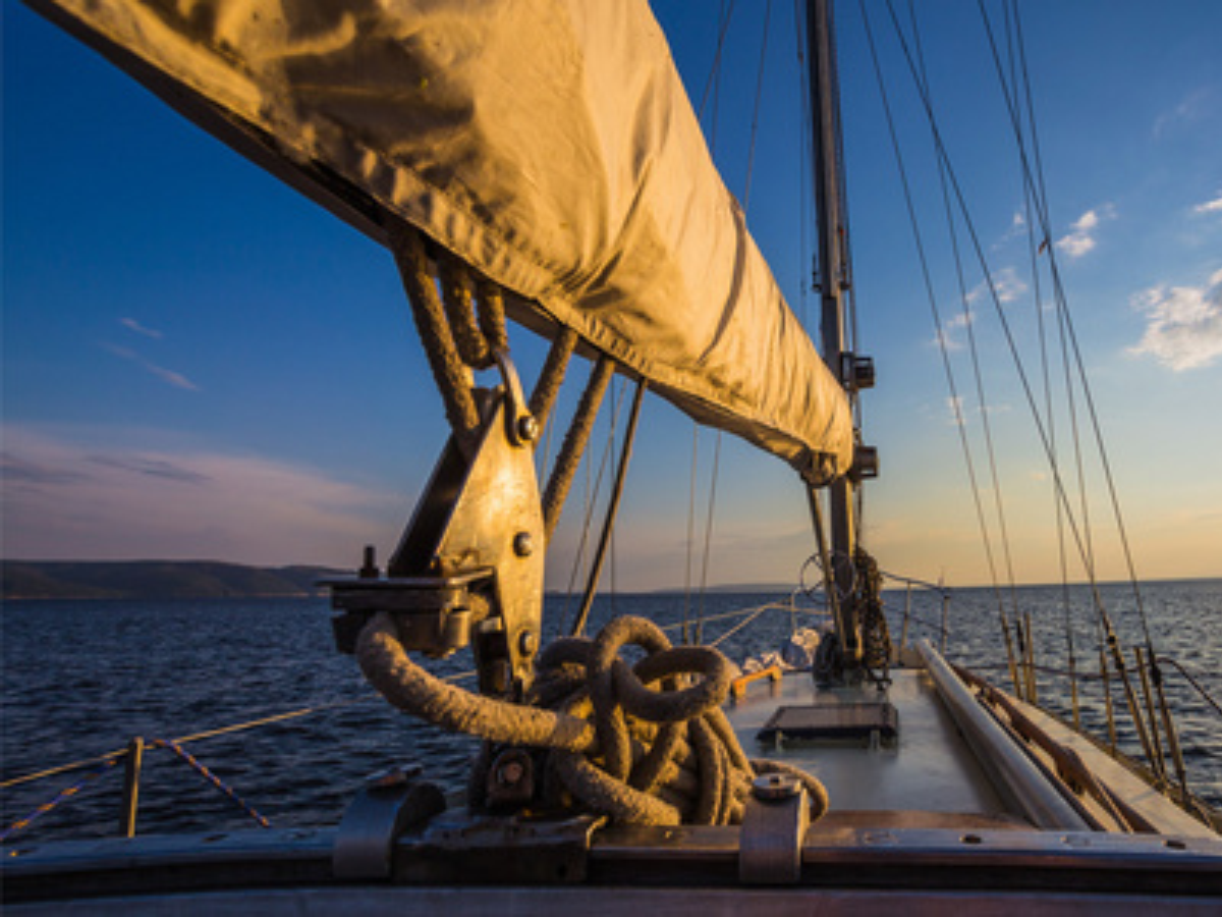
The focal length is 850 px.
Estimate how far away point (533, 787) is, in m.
1.181
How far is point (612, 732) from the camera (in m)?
1.202
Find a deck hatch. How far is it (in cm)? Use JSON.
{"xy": [832, 725], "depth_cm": 317.9}
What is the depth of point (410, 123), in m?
0.952
